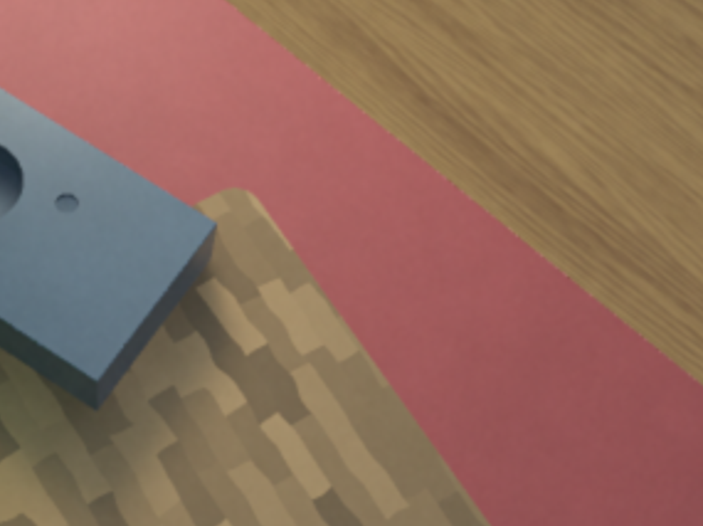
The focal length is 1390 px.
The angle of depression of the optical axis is 62 deg.
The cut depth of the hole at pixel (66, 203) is 0.4 cm.
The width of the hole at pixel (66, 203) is 1.3 cm.
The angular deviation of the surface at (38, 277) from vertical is 90 deg.
